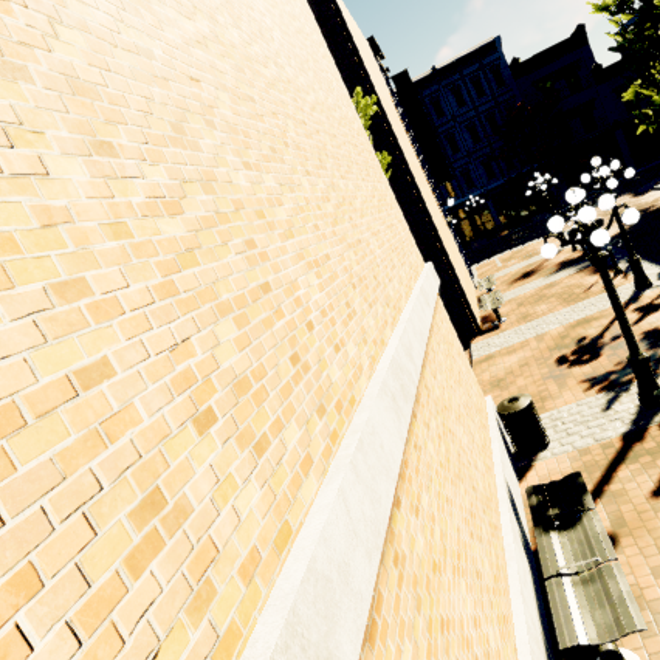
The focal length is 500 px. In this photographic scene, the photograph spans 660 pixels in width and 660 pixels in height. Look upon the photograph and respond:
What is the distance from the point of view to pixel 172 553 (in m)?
1.35

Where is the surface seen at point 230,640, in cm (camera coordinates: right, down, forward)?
(-25, 82, 141)

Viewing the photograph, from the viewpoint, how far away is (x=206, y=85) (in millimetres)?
2716

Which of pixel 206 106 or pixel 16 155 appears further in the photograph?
pixel 206 106

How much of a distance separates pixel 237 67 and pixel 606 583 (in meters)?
5.29

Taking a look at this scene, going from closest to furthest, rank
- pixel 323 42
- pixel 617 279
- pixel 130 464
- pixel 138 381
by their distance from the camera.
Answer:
pixel 130 464 → pixel 138 381 → pixel 323 42 → pixel 617 279

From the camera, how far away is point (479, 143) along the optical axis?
1467 inches

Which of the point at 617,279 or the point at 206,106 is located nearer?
the point at 206,106

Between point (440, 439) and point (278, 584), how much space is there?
3.03 m

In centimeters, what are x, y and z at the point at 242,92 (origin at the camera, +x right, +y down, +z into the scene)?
(-54, -154, 320)

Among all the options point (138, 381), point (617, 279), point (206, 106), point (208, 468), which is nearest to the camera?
point (138, 381)

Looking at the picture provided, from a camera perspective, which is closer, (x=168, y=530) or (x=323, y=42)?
(x=168, y=530)

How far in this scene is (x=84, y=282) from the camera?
1429mm

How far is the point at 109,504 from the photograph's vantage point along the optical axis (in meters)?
1.24

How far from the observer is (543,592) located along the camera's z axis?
5.44m

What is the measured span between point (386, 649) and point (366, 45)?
20.6 metres

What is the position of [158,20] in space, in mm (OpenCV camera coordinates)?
(-828, -1533, 2487)

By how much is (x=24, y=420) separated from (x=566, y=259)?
69.8 feet

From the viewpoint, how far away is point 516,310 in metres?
16.0

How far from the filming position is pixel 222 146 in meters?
2.59

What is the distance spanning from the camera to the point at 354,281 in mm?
3857

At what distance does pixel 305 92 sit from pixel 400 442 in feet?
12.2

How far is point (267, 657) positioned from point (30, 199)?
134cm
